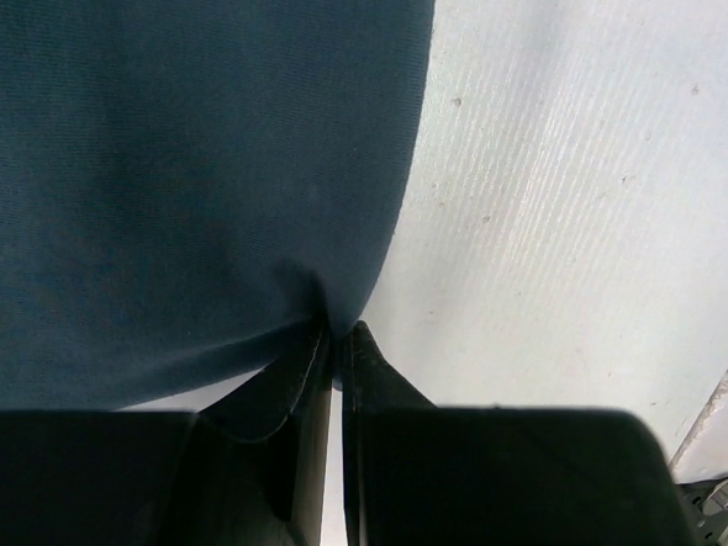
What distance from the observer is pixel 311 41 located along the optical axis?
12.1cm

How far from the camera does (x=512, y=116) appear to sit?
0.473ft

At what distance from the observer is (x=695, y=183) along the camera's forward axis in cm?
18.0

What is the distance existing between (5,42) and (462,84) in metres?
0.11

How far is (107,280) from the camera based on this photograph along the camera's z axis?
0.13m

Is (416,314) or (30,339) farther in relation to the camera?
(416,314)

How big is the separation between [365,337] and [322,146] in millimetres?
54

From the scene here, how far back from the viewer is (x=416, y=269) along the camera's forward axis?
0.16 metres

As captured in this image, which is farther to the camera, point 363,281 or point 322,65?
point 363,281

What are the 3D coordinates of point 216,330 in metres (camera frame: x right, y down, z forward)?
(-0.045, 0.018, 0.148)

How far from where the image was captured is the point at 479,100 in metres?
0.14

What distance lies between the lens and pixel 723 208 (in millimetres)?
192

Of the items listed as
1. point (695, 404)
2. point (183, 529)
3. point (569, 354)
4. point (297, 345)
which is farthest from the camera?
point (695, 404)

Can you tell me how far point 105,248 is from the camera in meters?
0.13

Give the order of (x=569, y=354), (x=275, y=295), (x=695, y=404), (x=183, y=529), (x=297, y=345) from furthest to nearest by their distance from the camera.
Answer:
(x=695, y=404) > (x=569, y=354) > (x=275, y=295) > (x=297, y=345) > (x=183, y=529)

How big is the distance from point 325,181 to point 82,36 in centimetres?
6.7

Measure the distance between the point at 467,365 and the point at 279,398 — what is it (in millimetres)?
113

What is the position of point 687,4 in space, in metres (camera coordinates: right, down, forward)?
(0.098, -0.082, 0.146)

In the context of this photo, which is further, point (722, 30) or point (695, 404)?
point (695, 404)

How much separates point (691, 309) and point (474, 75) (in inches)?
6.19

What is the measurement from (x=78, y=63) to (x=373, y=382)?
9.8cm

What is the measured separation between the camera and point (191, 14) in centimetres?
11.1

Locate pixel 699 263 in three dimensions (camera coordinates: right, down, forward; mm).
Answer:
(140, -4, 202)
